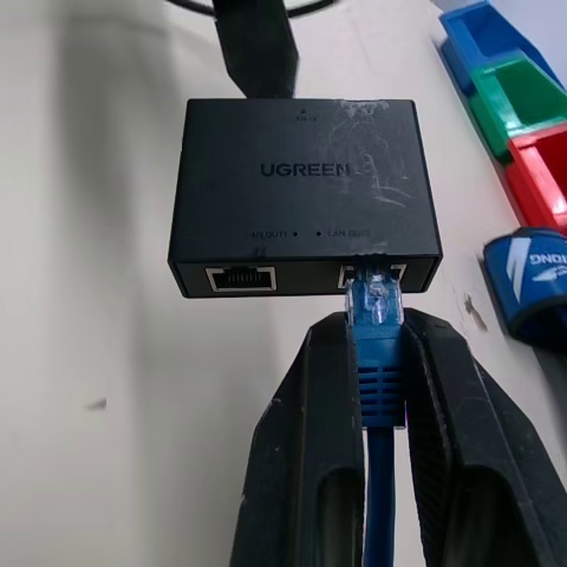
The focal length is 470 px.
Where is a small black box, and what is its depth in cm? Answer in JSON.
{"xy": [300, 191], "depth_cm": 10.5}
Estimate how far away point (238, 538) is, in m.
0.05
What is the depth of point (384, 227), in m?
0.10
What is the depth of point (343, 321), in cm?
9.2
